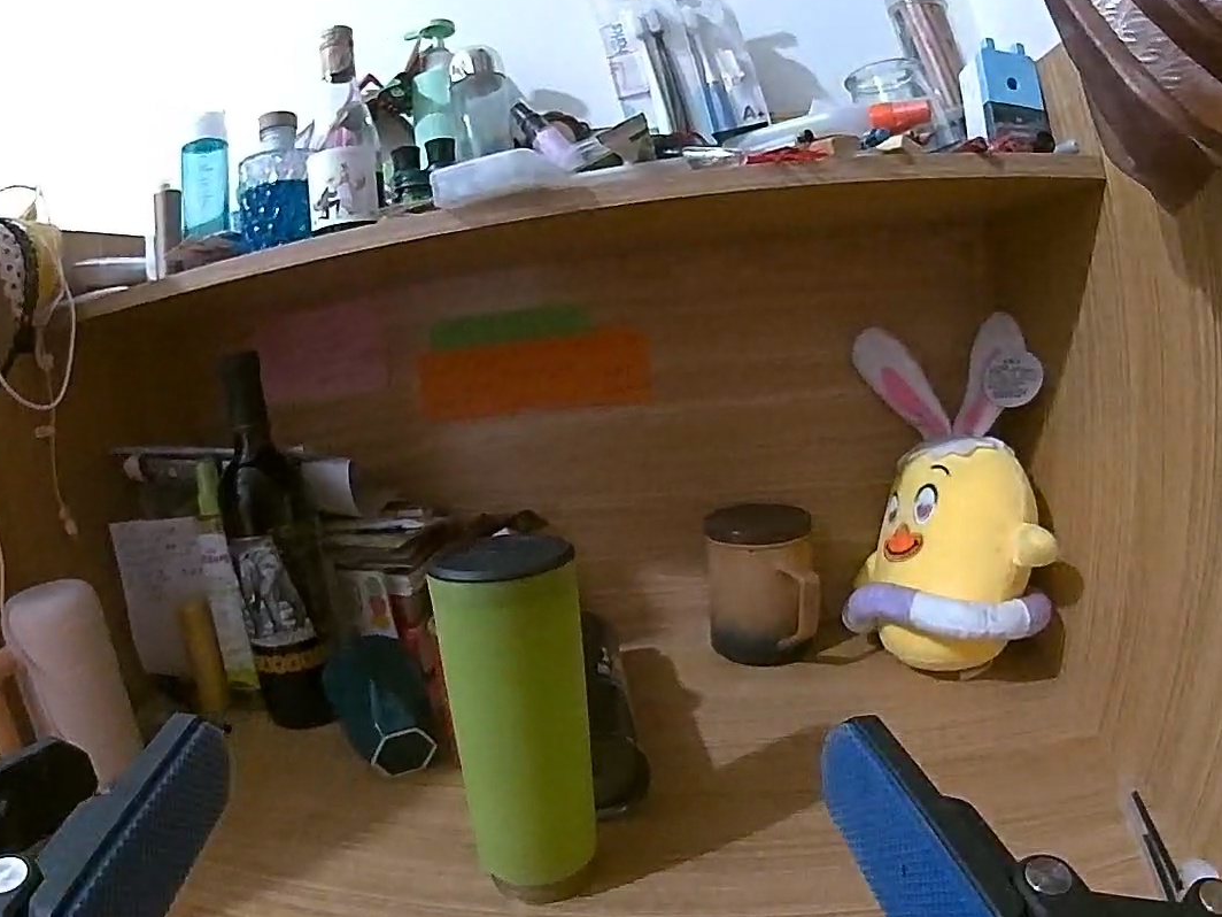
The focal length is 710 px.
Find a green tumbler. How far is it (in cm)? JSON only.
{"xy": [507, 594], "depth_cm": 28.4}
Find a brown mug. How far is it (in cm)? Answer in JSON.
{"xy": [762, 557], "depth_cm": 51.9}
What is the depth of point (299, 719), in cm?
53.5
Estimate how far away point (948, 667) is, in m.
0.448
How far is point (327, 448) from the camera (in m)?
0.688
